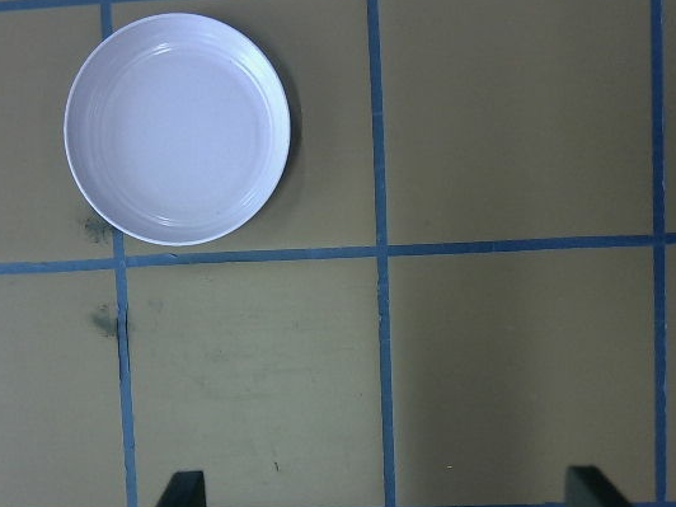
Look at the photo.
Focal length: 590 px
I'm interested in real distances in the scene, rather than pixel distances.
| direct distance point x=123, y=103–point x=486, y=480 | 47.1 cm. |
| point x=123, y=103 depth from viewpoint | 53.1 cm. |
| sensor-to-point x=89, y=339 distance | 54.6 cm. |
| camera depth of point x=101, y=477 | 54.8 cm. |
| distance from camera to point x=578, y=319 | 51.8 cm. |
